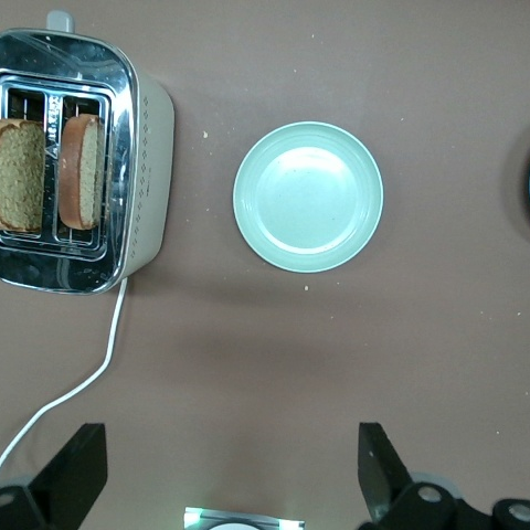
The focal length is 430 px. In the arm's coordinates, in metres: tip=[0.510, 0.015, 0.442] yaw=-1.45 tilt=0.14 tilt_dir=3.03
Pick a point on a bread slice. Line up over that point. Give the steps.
Bread slice: pixel (8, 146)
Spot straight below the gripper: (263, 243)
Gap right in the image ≈ -0.224 m
Gap up in the image ≈ 0.124 m
Image right, in the arm's axes = (cos(yaw), sin(yaw)) = (cos(-1.45), sin(-1.45)) = (0.121, -0.993)
Image up, in the arm's axes = (-sin(yaw), cos(yaw)) = (0.993, 0.121)
Move = gap right * image right + gap up * image up = -0.224 * (0.121, -0.993) + 0.124 * (0.993, 0.121) = (0.096, 0.237) m
Target = tip + move = (0.510, 0.015) + (0.096, 0.237) = (0.606, 0.252) m
Length of the move = sqrt(0.096^2 + 0.237^2) = 0.256 m
Lined up before moving (within 0.02 m)? 0.256 >= 0.02, so no
